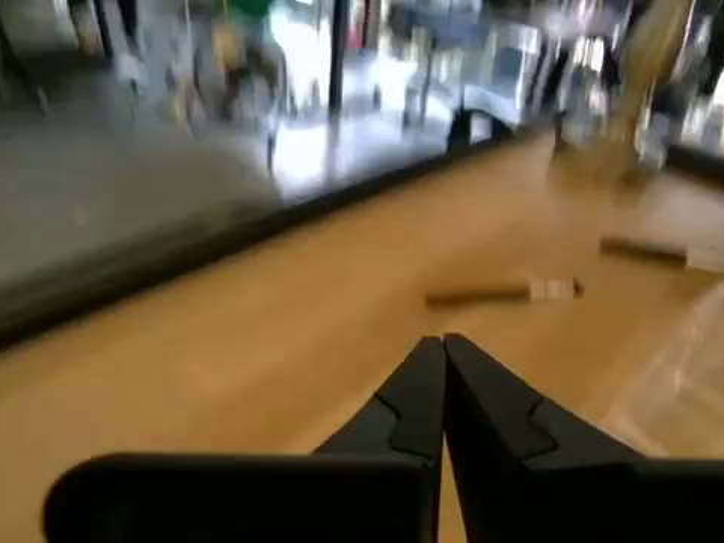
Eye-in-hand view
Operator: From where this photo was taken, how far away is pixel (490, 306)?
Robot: Estimated at 331 millimetres.
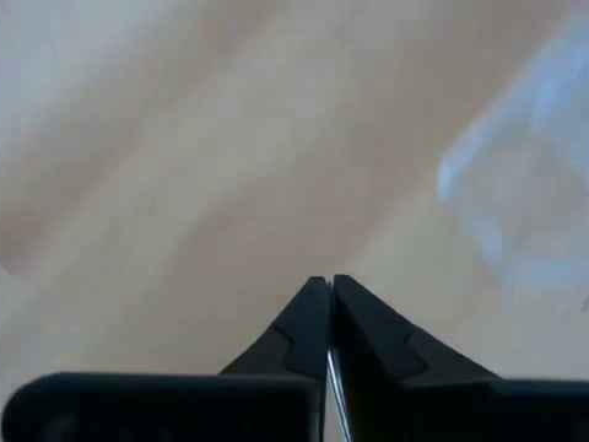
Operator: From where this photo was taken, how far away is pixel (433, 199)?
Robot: Estimated at 165 millimetres.
